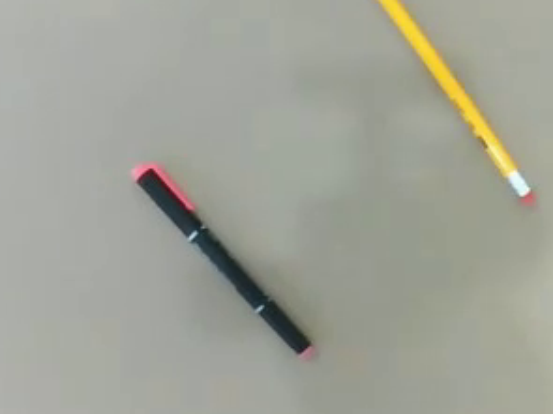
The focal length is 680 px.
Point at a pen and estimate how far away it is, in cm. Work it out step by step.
Pixel: (150, 178)
Edges: (140, 166), (310, 355)
Size in pixels = sqrt((310 - 140)^2 + (355 - 166)^2) = 254 px
Physical size ≈ 13.7 cm
Depth = focal length * physical size / size in pixels = 680 * 13.7 / 254 = 36.7 cm
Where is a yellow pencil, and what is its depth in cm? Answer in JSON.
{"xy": [388, 0], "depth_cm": 32.1}
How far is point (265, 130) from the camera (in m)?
0.350
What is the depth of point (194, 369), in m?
0.383
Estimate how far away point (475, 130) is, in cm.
32.5
